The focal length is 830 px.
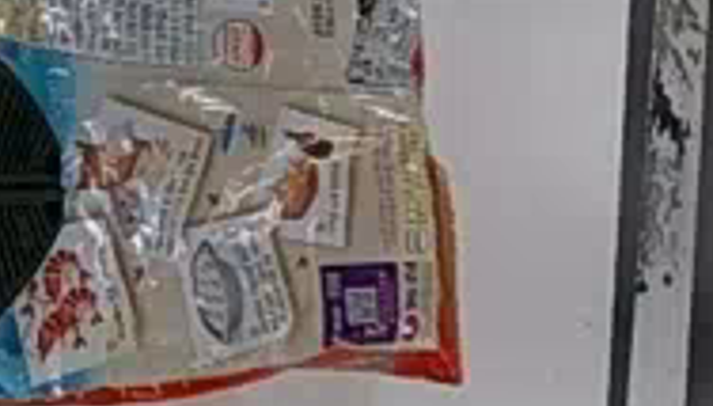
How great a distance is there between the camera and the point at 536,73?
18.66 inches

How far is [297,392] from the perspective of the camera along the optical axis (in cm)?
33.4

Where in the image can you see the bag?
[202, 187]

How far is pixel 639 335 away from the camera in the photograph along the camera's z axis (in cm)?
235.7

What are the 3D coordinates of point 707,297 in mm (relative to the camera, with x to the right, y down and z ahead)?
(1134, 307, 2733)

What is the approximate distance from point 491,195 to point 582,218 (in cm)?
9.7

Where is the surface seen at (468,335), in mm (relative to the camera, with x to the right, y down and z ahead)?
(56, 67, 422)

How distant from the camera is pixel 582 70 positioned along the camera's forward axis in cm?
51.0

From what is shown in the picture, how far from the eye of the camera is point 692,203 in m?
2.645

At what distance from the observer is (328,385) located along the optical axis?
34.7 centimetres

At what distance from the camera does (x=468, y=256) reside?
0.423m

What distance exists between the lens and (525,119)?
0.465 m
